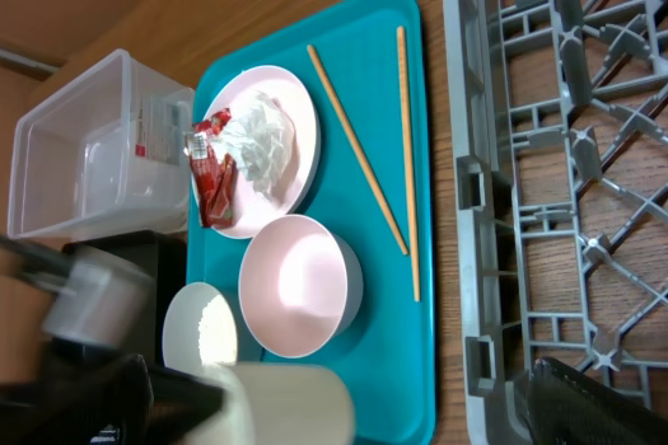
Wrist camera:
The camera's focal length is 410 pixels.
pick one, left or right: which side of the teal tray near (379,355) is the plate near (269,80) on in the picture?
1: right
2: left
2
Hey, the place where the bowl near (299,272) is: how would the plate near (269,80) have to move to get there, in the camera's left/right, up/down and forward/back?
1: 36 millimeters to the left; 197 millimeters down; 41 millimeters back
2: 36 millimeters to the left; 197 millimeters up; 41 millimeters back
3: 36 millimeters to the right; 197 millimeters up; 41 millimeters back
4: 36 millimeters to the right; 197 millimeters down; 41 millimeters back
4
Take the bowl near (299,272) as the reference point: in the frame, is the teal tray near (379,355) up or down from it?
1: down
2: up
1
